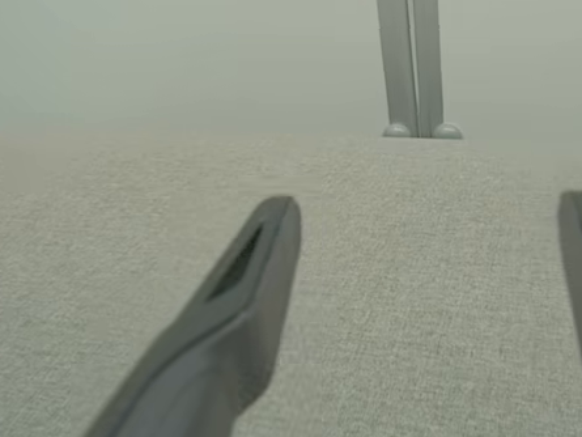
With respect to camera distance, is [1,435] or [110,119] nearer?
[1,435]

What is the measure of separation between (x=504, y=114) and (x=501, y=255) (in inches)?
19.56

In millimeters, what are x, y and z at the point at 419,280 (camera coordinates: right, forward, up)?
(66, 329, -32)

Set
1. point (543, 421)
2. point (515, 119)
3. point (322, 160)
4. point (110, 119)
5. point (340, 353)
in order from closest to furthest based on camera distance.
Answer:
point (543, 421)
point (340, 353)
point (322, 160)
point (515, 119)
point (110, 119)

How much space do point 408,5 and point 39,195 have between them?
47.4cm

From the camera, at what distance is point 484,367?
27.2cm

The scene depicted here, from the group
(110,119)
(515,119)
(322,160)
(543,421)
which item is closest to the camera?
(543,421)

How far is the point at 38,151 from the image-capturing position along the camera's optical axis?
0.584 metres

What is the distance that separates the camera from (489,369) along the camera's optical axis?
270 millimetres

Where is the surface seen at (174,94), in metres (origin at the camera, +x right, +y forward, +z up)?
(-0.162, 0.951, 0.177)

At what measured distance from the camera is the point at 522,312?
0.965 ft

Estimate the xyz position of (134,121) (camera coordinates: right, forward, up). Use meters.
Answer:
(-0.225, 0.990, 0.144)

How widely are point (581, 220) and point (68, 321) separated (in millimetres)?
310

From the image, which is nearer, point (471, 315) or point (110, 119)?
point (471, 315)

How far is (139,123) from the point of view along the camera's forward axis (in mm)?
991

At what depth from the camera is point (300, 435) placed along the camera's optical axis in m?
0.267

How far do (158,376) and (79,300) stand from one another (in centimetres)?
30.6

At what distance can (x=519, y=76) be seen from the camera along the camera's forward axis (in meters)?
0.747

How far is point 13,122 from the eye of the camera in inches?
42.88

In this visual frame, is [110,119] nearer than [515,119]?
No

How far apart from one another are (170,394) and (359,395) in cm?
20.9

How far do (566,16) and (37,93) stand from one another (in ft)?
2.549

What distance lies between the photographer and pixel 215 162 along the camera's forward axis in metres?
0.498
